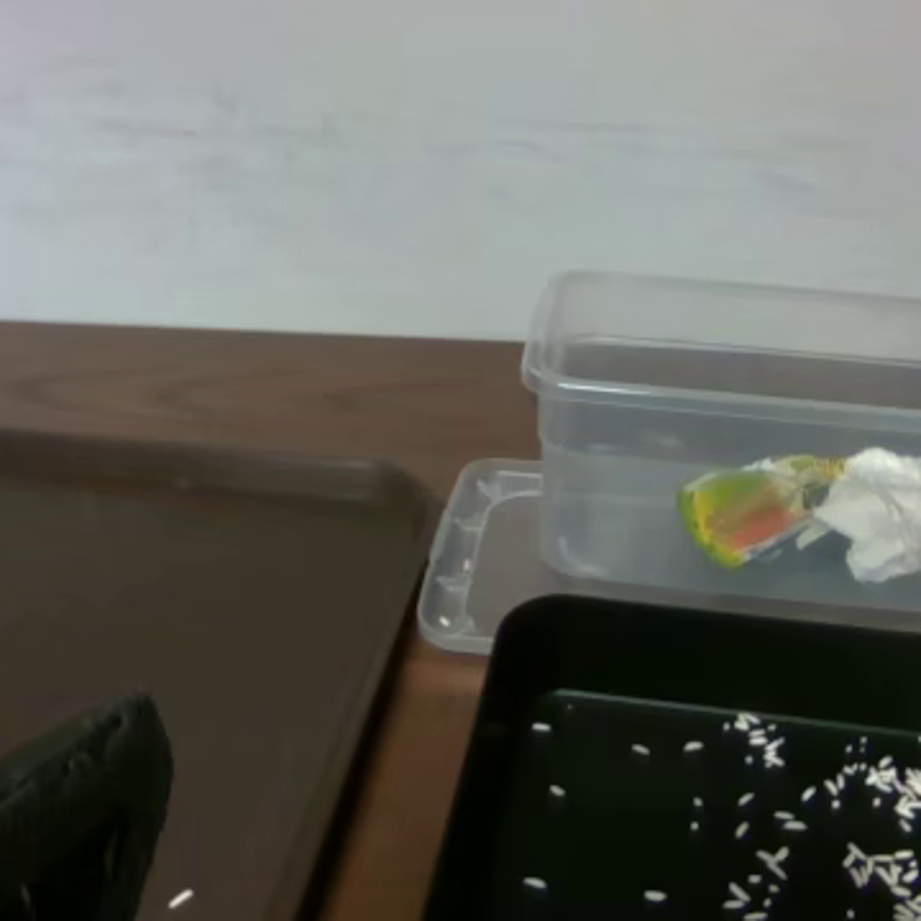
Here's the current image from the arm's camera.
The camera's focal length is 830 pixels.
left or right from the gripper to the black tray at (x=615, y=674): right
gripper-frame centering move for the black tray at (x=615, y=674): right by 2.0 centimetres and down by 13.7 centimetres
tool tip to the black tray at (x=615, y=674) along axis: 18.3 centimetres
